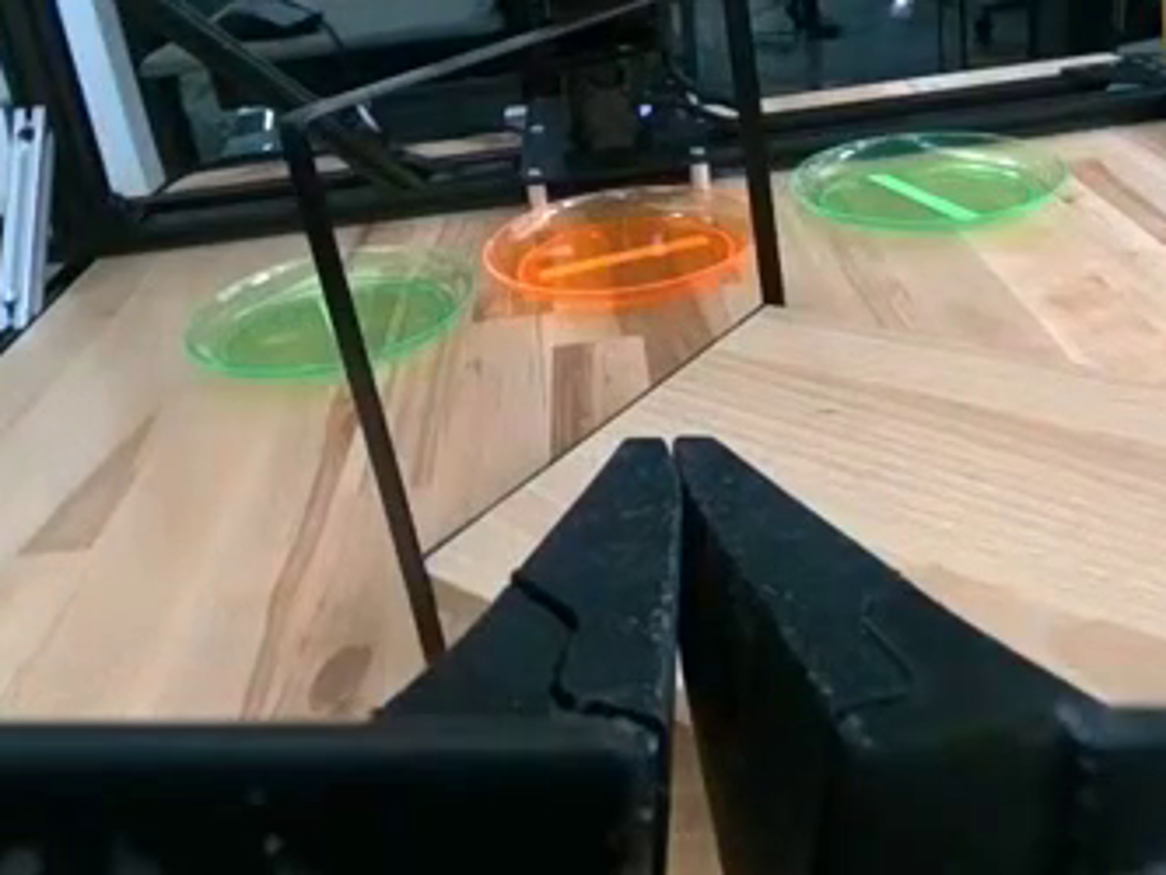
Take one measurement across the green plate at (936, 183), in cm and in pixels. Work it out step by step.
Physical size ≈ 15.8 cm
Opposite edges: (793, 182), (1062, 182)
Apparent size = 1062 - 793 = 269 px
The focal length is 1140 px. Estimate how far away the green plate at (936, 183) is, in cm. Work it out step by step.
Depth = focal length · physical size / apparent size = 1140 · 15.8 / 269 = 67.0 cm
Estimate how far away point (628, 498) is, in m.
0.09
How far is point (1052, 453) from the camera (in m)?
0.35
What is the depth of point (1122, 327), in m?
0.50
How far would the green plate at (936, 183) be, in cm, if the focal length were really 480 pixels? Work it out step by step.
Depth = focal length · physical size / apparent size = 480 · 15.8 / 269 = 28.2 cm
